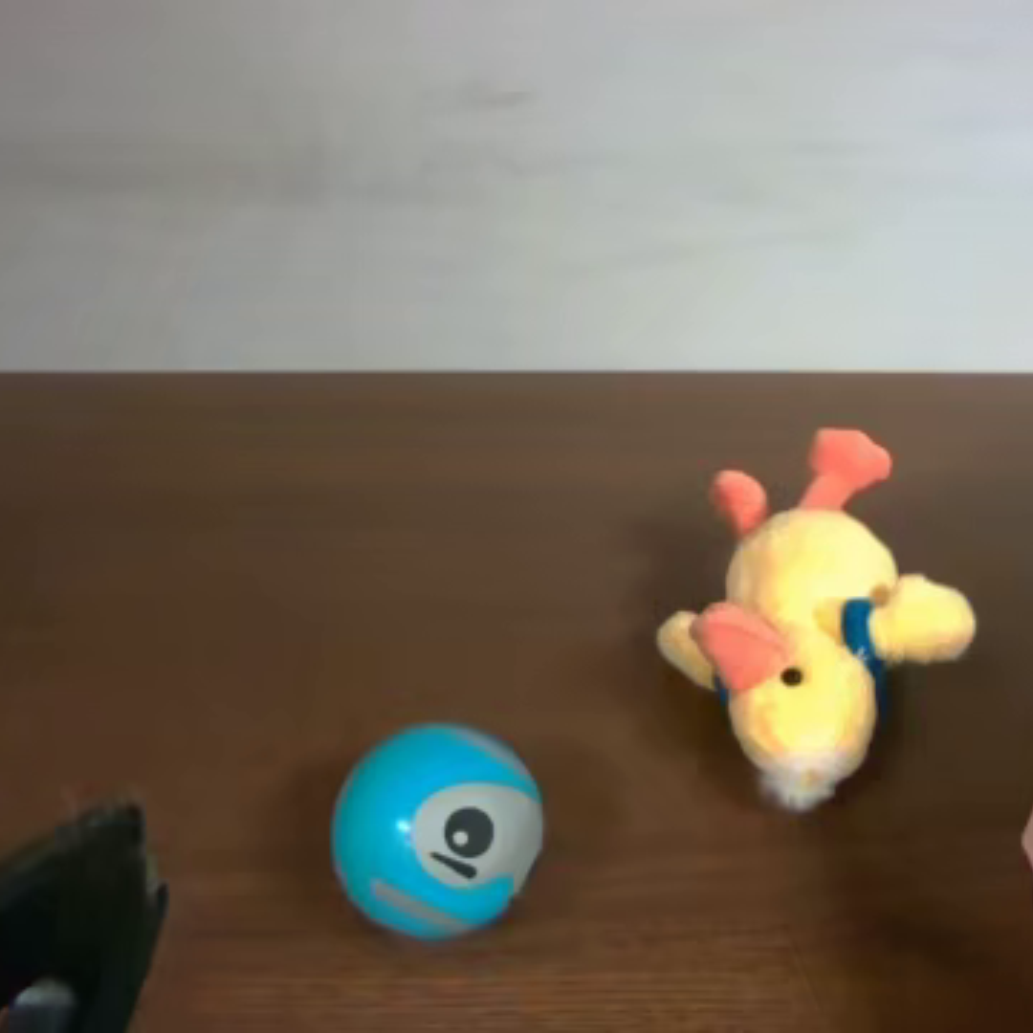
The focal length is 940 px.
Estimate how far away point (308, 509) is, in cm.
46.6
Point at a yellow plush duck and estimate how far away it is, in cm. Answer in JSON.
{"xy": [824, 618], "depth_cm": 32.7}
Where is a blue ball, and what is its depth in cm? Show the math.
Position in the image: (437, 822)
Opposite edges: (437, 727), (437, 936)
Apparent span = 936 − 727 = 209 px
Physical span ≈ 5.4 cm
Distance = focal length × physical span ÷ apparent span = 940 × 5.4 ÷ 209 = 24.3 cm
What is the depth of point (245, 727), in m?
0.340
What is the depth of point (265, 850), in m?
0.294
